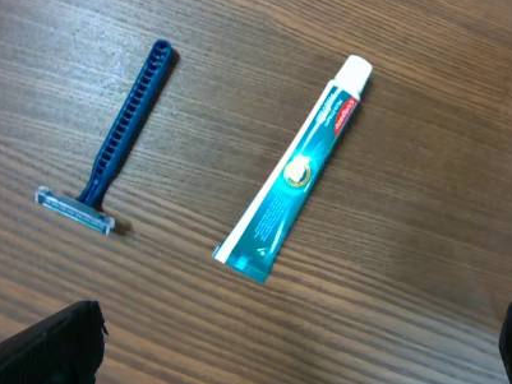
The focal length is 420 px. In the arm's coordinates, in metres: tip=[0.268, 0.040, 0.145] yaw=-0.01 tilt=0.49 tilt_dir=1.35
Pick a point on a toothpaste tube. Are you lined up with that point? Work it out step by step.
Toothpaste tube: pixel (245, 251)
Where the gripper would land: (274, 238)
Gap right in the picture ~ -0.016 m
Gap up in the picture ~ -0.008 m
Picture right, in the arm's axes = (cos(yaw), sin(yaw)) = (cos(-0.01), sin(-0.01)) = (1.000, -0.010)
Picture up, in the arm's axes = (-sin(yaw), cos(yaw)) = (0.010, 1.000)
Move = gap right * picture right + gap up * picture up = -0.016 * (1.000, -0.010) + (-0.008) * (0.010, 1.000) = (-0.016, -0.008) m
Target = tip + move = (0.268, 0.040) + (-0.016, -0.008) = (0.252, 0.032) m
Length of the move = sqrt((-0.016)**2 + (-0.008)**2) = 0.018 m
Lined up (within 0.02 m)? 0.018 < 0.02, so yes
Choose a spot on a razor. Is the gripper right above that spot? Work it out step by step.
Razor: pixel (81, 208)
Where the gripper would land: (274, 238)
Gap right in the picture ~ -0.104 m
Gap up in the picture ~ 0.018 m
Picture right, in the arm's axes = (cos(yaw), sin(yaw)) = (cos(-0.01), sin(-0.01)) = (1.000, -0.010)
Picture up, in the arm's axes = (-sin(yaw), cos(yaw)) = (0.010, 1.000)
Move = gap right * picture right + gap up * picture up = -0.104 * (1.000, -0.010) + 0.018 * (0.010, 1.000) = (-0.104, 0.019) m
Target = tip + move = (0.268, 0.040) + (-0.104, 0.019) = (0.164, 0.059) m
Length of the move = sqrt((-0.104)**2 + 0.019**2) = 0.106 m
Lined up (within 0.02 m)? 0.106 >= 0.02, so no
